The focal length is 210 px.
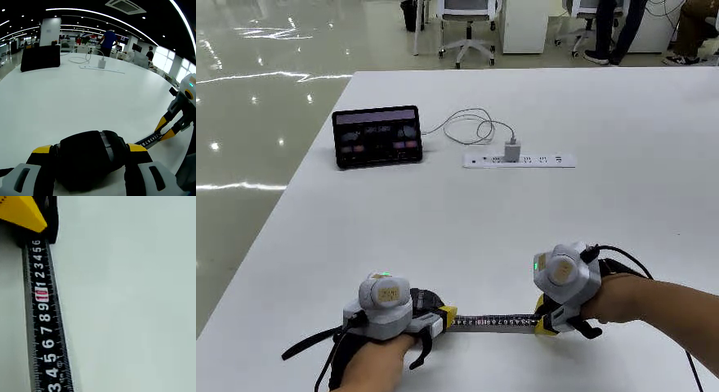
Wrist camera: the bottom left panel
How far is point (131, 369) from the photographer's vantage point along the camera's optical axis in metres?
0.139

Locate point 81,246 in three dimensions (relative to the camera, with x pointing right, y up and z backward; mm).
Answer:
(-15, 46, -197)

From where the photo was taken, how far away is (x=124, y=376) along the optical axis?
0.446ft

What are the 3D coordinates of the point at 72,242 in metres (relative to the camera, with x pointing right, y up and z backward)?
(-0.023, 0.051, -0.199)

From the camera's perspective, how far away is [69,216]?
222mm

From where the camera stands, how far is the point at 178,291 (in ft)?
0.605

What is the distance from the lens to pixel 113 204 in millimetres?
247

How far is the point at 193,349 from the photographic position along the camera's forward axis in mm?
155

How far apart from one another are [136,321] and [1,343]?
10.4cm

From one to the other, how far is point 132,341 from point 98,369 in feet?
0.111

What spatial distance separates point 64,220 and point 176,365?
179 millimetres

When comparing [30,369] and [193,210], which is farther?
[193,210]

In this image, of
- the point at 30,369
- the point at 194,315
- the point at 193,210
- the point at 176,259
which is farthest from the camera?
the point at 193,210

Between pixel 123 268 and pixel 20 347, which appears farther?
pixel 123 268

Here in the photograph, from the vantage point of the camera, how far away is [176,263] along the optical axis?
203mm

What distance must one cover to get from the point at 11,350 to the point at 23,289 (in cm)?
5.3

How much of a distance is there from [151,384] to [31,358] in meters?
0.087

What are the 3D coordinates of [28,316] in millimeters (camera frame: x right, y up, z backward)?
(-49, -16, -140)

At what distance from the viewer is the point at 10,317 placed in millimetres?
148

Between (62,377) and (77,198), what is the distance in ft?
0.710

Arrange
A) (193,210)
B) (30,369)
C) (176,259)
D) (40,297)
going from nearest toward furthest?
(30,369), (40,297), (176,259), (193,210)

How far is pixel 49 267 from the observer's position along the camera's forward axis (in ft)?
0.546

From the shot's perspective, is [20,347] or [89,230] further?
[89,230]
